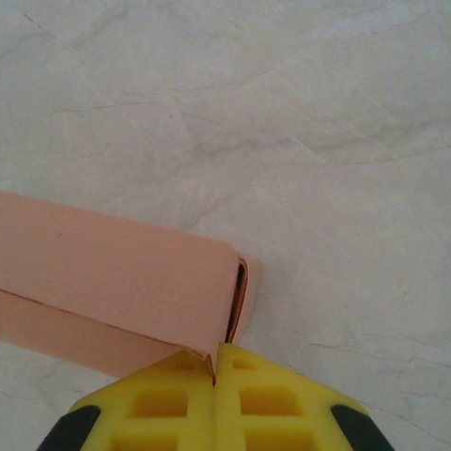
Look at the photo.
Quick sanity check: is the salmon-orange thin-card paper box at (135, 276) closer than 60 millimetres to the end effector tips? yep
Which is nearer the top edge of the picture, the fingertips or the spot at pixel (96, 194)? the spot at pixel (96, 194)
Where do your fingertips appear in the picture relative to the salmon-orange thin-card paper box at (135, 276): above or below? below
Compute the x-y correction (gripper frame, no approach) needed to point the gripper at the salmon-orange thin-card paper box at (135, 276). 19 millimetres left, 22 millimetres up
